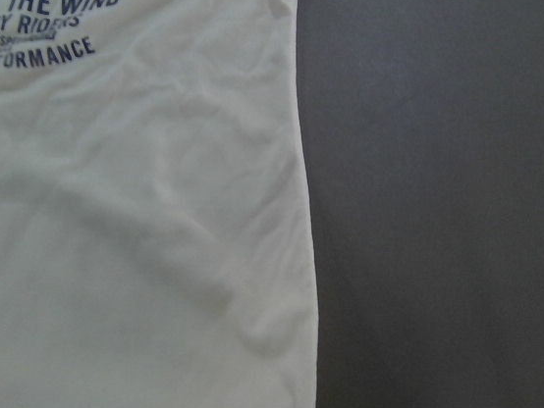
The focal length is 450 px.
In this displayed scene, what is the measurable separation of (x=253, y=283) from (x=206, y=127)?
0.09 m

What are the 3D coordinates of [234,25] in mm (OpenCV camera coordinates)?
(-23, -107, 272)

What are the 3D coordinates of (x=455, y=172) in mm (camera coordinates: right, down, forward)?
(95, -17, 236)

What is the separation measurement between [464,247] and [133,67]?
0.21 metres

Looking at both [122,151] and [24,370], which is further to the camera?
[122,151]

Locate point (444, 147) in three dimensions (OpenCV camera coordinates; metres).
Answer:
(0.091, -0.030, 0.242)

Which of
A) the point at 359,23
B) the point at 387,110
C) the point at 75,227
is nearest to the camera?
the point at 75,227

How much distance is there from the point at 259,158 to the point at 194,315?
0.284 ft

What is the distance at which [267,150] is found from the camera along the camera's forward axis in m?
0.24

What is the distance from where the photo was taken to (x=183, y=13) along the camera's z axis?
0.28m

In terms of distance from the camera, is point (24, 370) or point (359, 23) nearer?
point (24, 370)

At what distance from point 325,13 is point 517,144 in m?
0.13

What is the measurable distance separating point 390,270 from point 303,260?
42 mm

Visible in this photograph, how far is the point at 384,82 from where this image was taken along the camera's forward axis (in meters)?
0.26

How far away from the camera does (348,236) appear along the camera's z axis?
0.23 m

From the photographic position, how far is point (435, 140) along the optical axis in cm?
24.3

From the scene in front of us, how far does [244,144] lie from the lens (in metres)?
0.24

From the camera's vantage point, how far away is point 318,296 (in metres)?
0.21

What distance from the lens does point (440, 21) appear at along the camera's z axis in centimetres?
27.1

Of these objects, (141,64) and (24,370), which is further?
(141,64)

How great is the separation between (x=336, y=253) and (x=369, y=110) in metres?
0.08

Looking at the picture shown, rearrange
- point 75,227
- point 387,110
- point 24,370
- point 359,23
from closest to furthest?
point 24,370, point 75,227, point 387,110, point 359,23

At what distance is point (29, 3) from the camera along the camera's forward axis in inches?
11.03
